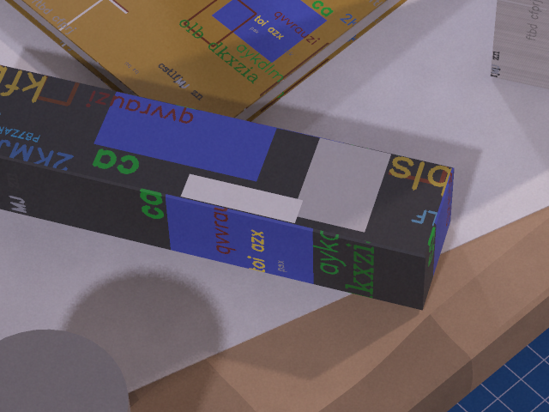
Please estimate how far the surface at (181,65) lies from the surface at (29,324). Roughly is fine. 130 mm.
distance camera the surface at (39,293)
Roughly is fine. 879 mm.
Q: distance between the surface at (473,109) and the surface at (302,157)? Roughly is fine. 94 mm.
